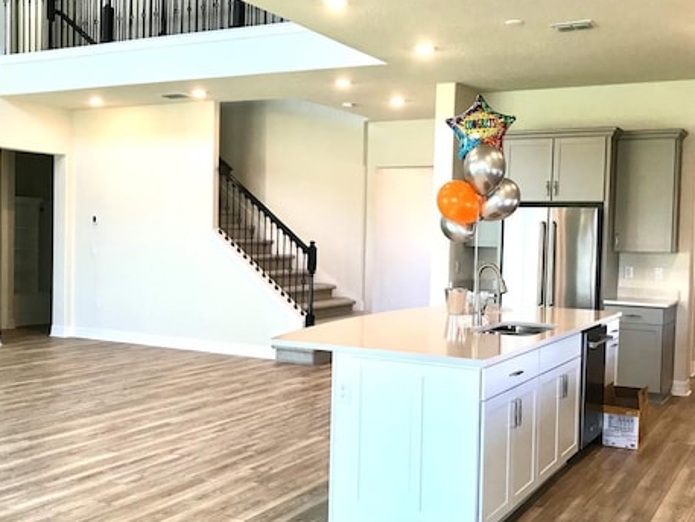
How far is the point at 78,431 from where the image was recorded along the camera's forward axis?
5.60 meters

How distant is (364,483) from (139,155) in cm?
708

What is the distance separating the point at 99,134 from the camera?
33.3 feet

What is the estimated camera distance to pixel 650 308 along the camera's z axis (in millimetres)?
6585

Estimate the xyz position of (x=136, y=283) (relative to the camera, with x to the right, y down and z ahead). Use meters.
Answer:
(-2.66, 0.29, 9.90)

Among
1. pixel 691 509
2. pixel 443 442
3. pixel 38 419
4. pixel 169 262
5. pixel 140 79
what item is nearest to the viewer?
pixel 443 442

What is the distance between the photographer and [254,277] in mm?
9014

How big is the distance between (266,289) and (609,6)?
209 inches

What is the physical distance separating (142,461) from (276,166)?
617 cm

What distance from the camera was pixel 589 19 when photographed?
4.94 m

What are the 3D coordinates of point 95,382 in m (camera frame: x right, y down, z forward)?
(-2.36, 1.14, 7.37)

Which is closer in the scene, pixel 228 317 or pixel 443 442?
pixel 443 442

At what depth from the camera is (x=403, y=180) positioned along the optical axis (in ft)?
33.2

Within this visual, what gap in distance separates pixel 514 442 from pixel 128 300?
23.7ft

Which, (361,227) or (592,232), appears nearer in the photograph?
(592,232)

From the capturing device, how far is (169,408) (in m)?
6.35

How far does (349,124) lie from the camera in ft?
33.6

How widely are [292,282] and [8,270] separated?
162 inches

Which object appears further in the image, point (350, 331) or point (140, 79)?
point (140, 79)

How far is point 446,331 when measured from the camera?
4.21m

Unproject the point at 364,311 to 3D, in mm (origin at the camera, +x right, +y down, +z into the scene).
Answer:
(231, 682, 10448)

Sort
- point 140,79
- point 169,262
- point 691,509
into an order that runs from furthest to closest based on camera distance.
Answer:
1. point 169,262
2. point 140,79
3. point 691,509

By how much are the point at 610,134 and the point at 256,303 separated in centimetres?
440
